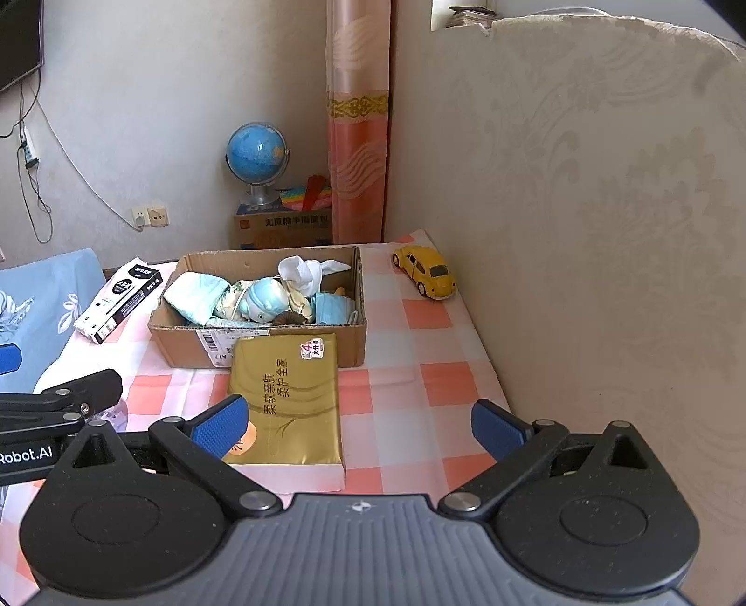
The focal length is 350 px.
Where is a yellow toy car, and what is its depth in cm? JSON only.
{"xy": [423, 264], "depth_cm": 45.4}
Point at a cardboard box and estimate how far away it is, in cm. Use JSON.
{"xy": [185, 346], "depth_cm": 32.7}
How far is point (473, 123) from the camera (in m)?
0.364
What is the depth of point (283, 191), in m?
1.179
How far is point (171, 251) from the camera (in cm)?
134.2
